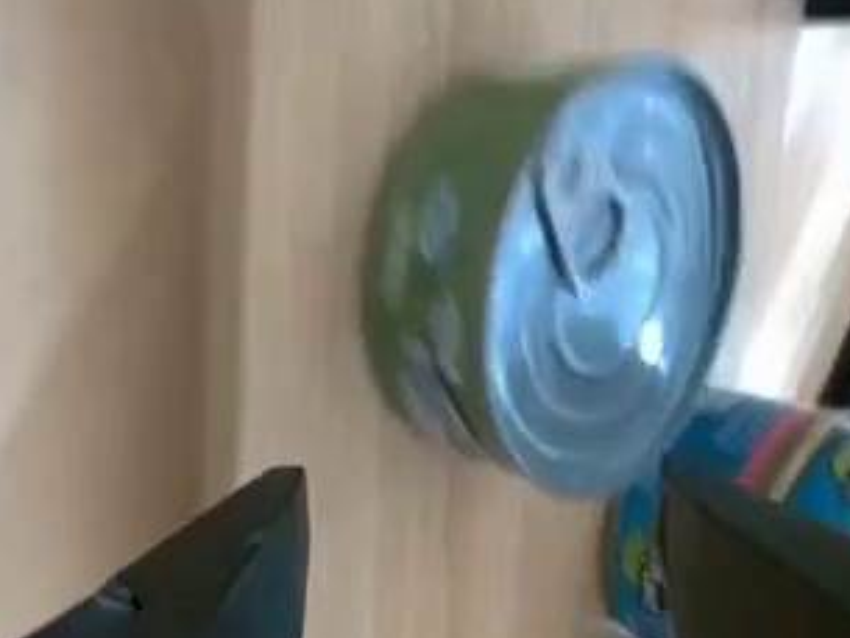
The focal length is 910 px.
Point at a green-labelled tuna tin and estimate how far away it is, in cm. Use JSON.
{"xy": [553, 215], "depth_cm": 16.2}
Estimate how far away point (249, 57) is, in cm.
14.7
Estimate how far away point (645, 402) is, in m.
0.193
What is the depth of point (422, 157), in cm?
16.9
